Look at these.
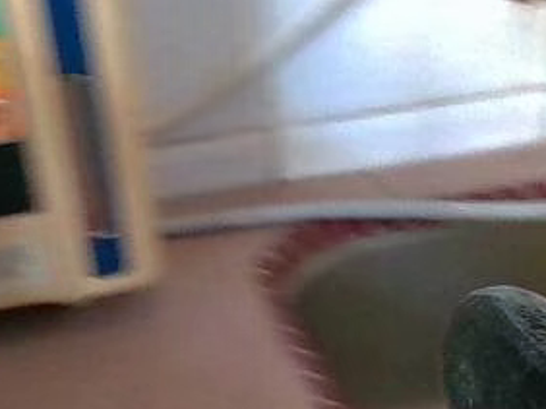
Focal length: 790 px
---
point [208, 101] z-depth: 49.9 centimetres.
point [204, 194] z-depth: 51.2 centimetres.
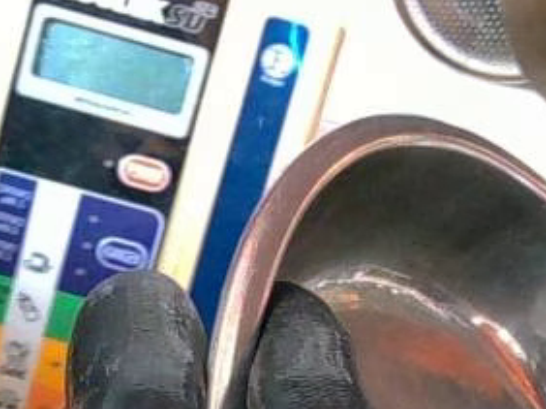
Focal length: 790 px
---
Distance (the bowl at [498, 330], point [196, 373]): 14.8 centimetres.
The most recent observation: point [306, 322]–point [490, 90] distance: 44.6 centimetres.
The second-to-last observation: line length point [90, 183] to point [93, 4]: 7.2 centimetres.
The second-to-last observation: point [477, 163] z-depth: 53.8 centimetres.
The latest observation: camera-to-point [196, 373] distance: 7.6 centimetres.
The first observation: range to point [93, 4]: 30.6 centimetres.
